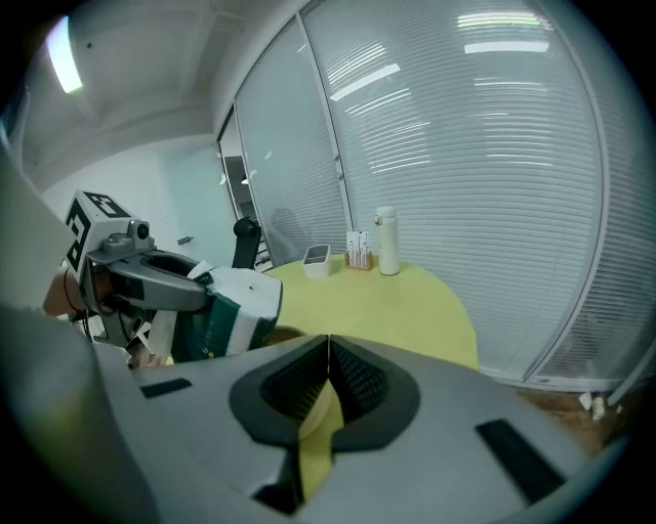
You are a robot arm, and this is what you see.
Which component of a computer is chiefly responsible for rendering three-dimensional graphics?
The graphics processing unit (GPU)
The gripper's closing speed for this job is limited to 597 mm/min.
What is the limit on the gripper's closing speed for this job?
597 mm/min
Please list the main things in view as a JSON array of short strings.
["round table", "bottle", "small white container", "small holder with white items", "gripper jaws", "second gripper device", "black-and-white marker cube", "glass partition", "ceiling light"]
Please give distance of the yellow-green table seen at (399, 298) from the point seen at (231, 308). Answer in meters. A rough figure will do. Number only.
0.35
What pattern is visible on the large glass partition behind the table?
The glass partition shows a pattern of narrow horizontal lines.
Looking at this photo, what's the depth of the yellow-green table seen at (399, 298) (meters)? A rough figure will do. Number only.
0.36
Estimate the distance between the camera and the point seen at (231, 308). Answer in meters. A rough figure will do. Number only.
0.11
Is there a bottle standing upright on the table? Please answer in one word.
Yes
